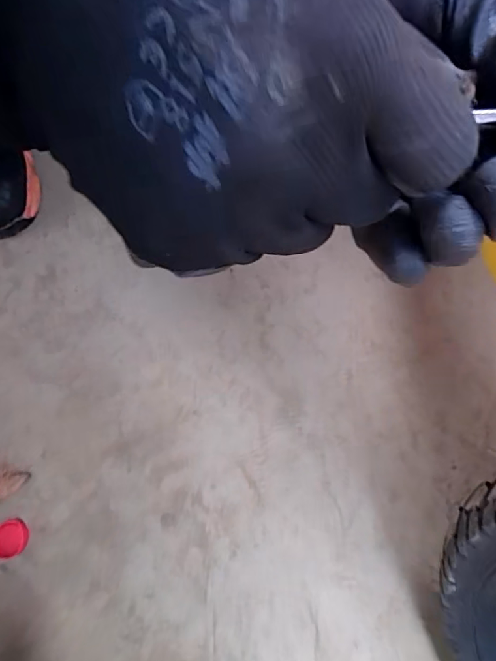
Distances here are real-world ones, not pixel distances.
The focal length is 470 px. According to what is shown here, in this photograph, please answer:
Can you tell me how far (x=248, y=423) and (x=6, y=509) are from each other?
245mm

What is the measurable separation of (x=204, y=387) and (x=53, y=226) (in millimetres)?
250

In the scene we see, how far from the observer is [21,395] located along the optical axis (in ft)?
1.542

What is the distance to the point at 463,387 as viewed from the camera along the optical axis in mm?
468

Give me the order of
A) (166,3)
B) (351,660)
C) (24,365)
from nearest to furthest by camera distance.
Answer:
(166,3), (351,660), (24,365)

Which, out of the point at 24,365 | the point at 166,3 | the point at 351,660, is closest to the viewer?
the point at 166,3

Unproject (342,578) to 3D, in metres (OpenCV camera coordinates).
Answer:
(0.086, 0.225, 0.423)

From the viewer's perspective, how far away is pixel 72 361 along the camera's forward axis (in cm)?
48.0

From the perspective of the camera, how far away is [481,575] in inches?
12.43

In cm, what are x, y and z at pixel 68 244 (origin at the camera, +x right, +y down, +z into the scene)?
(-19.7, -9.4, 51.3)

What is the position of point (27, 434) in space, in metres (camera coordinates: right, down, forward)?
(-0.219, 0.104, 0.460)

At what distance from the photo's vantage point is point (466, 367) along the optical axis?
0.475 m

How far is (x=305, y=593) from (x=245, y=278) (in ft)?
1.013

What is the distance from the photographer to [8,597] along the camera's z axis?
42.3 cm

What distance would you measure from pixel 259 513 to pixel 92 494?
161mm

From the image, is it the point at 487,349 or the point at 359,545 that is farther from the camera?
the point at 487,349

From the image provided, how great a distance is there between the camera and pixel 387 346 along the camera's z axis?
48.2 cm

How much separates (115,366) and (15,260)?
0.557 feet

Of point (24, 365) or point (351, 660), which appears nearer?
point (351, 660)

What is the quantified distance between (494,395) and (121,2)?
47.5cm

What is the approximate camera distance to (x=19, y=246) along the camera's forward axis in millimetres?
519

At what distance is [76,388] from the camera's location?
474 mm
